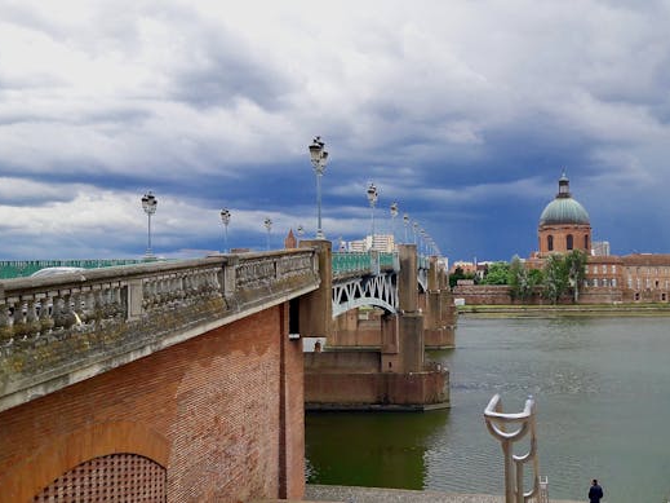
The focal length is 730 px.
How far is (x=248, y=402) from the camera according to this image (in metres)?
14.8

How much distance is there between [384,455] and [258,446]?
13.1 metres

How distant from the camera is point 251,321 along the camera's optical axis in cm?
1489

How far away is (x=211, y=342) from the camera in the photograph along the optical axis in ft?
42.1

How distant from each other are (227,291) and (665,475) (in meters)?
17.6

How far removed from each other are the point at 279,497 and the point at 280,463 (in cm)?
75

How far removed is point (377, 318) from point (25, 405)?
55.4 meters

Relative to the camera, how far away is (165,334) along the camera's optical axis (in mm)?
10135

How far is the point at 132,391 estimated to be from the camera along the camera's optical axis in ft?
33.2

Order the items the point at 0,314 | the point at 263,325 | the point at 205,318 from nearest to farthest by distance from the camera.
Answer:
the point at 0,314 → the point at 205,318 → the point at 263,325

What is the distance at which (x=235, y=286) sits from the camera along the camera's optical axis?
13226 mm

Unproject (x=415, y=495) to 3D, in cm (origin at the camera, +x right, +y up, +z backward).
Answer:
(211, -643, -1918)

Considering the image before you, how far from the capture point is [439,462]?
26.3 meters

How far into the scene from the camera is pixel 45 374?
7.37 meters

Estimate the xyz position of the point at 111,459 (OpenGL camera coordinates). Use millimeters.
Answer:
(-2945, -2745, -9768)

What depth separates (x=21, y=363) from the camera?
7080 mm

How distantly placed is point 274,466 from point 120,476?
687 centimetres

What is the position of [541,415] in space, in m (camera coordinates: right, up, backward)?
(9.48, -7.53, -33.19)

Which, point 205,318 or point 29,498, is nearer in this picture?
point 29,498

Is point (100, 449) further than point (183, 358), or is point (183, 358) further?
point (183, 358)

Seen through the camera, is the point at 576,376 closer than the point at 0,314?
No

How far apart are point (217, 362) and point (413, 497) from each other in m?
8.50

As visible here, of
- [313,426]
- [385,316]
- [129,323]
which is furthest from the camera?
[385,316]
